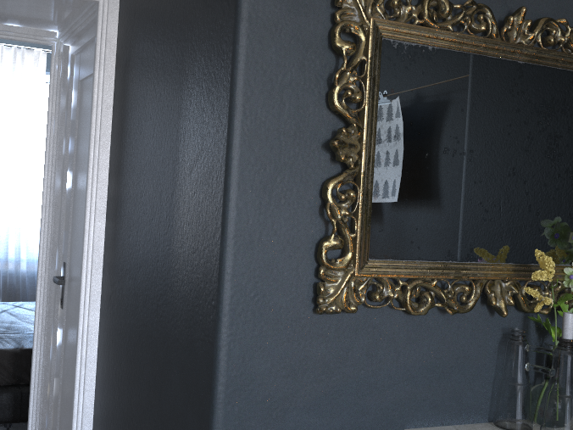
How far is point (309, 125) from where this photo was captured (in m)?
1.71

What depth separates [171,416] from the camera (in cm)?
188

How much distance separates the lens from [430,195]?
1848mm

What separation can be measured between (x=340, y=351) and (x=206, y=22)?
85 centimetres

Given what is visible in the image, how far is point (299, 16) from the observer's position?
5.54 ft

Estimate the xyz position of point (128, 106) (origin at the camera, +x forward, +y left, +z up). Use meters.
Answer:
(2.41, 0.51, 0.35)

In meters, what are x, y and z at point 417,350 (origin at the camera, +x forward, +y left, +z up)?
(1.88, -0.32, -0.33)

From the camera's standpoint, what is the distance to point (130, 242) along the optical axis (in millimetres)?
2309

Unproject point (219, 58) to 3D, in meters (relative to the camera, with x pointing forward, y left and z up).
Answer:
(1.71, 0.15, 0.36)

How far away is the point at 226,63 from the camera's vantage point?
5.48 feet

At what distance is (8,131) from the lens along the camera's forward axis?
672cm

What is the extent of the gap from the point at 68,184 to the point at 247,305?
1.97 meters

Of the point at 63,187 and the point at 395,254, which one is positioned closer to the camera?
the point at 395,254

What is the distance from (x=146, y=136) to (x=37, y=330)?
1646mm

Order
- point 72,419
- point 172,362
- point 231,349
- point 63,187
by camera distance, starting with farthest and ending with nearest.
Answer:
point 63,187 → point 72,419 → point 172,362 → point 231,349

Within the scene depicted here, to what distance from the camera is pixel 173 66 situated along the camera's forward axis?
2012 millimetres

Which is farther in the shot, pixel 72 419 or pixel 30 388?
pixel 30 388

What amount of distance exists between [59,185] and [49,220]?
0.17 metres

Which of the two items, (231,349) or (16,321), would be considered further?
(16,321)

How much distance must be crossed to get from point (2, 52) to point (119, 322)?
16.7 ft

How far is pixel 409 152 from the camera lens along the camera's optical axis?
1.82 meters

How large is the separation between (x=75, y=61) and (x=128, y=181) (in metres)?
1.25

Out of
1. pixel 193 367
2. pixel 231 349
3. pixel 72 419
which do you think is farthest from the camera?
pixel 72 419
